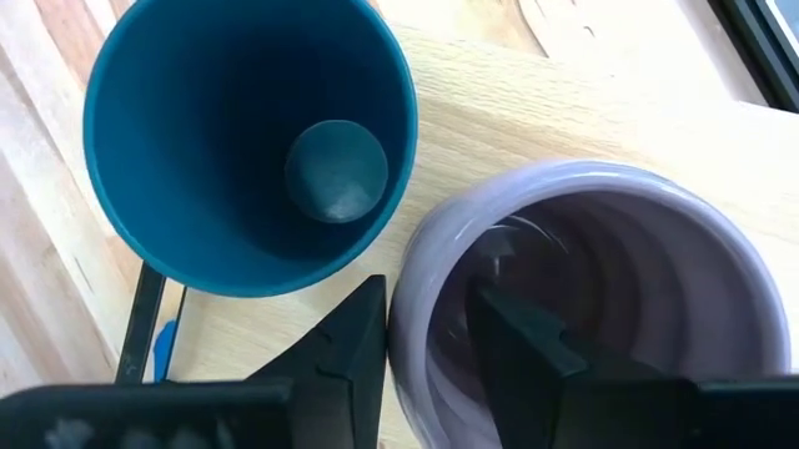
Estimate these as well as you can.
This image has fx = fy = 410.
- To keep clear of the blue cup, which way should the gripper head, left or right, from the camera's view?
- right
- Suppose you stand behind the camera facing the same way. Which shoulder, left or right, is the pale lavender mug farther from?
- left
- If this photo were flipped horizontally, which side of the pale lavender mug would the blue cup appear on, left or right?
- right
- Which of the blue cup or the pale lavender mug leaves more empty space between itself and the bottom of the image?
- the blue cup
